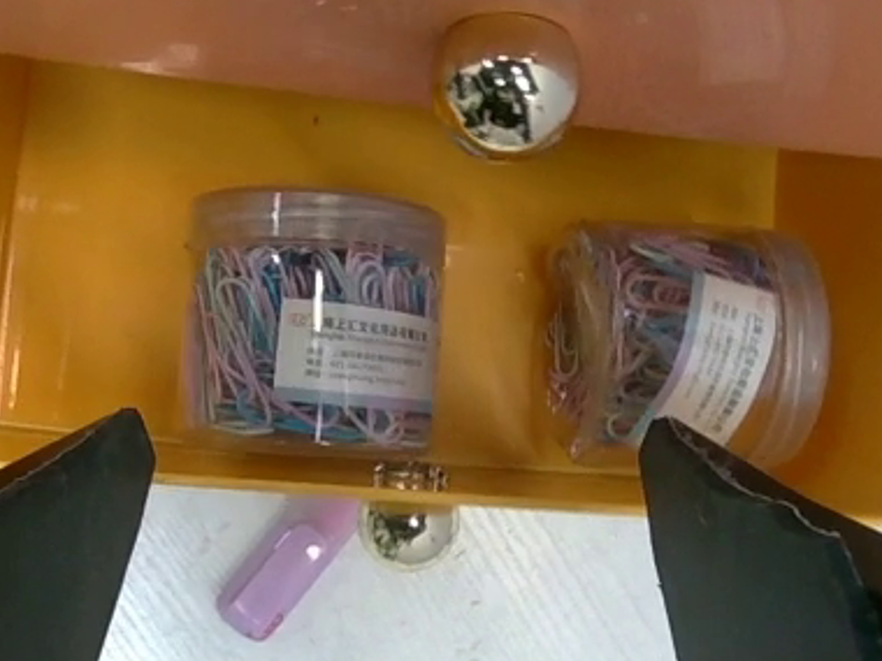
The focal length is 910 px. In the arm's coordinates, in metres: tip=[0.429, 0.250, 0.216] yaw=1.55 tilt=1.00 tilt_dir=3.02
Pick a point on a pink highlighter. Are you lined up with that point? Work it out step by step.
Pink highlighter: at (288, 567)
Where the gripper would land if lowered vertically: (375, 435)
Offset right in the picture: about -0.016 m
Offset up in the picture: about -0.046 m
Picture right, in the arm's axes = (cos(yaw), sin(yaw)) = (cos(1.55), sin(1.55)) = (0.021, 1.000)
Picture up, in the arm's axes = (-sin(yaw), cos(yaw)) = (-1.000, 0.021)
Move = offset right * picture right + offset up * picture up = -0.016 * (0.021, 1.000) + (-0.046) * (-1.000, 0.021) = (0.046, -0.017) m
Goal = tip + move = (0.429, 0.250) + (0.046, -0.017) = (0.475, 0.233) m
Distance to move = sqrt(0.046^2 + (-0.017)^2) = 0.049 m
Lined up (within 0.02 m)? 0.049 >= 0.02, so no
